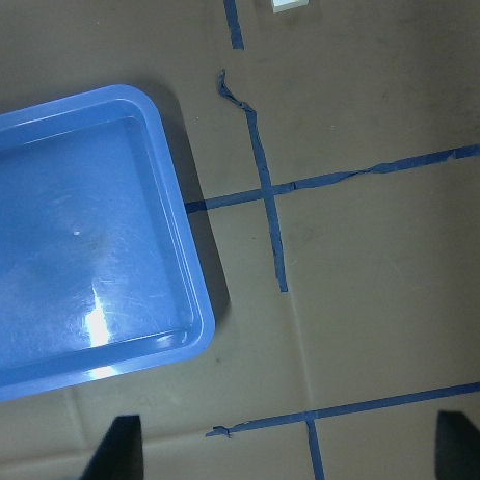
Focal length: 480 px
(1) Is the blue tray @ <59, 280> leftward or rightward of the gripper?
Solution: left
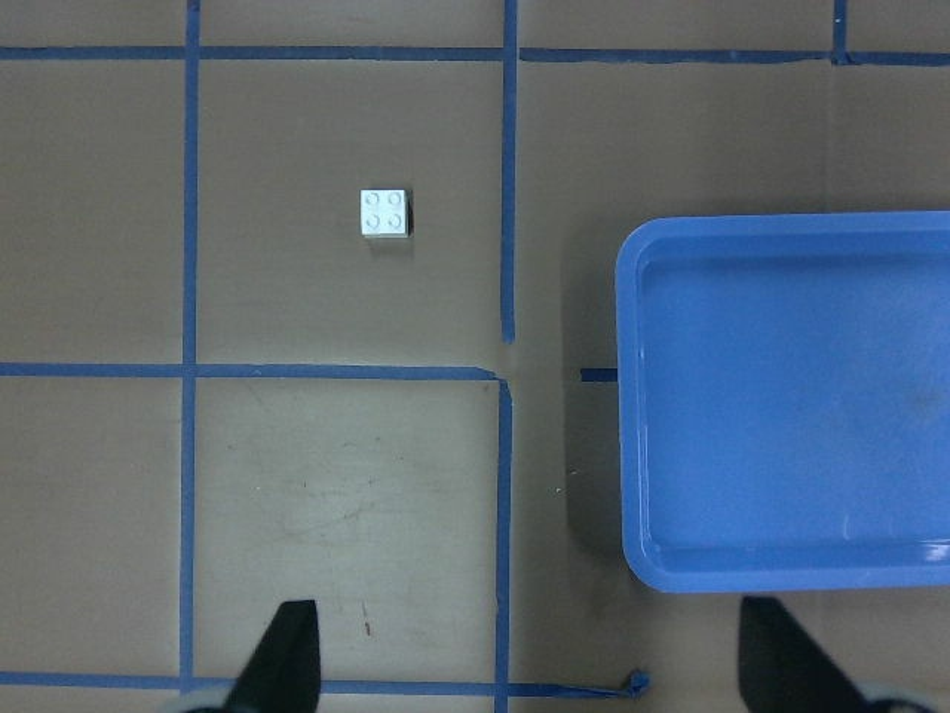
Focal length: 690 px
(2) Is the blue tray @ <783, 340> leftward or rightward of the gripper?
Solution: right
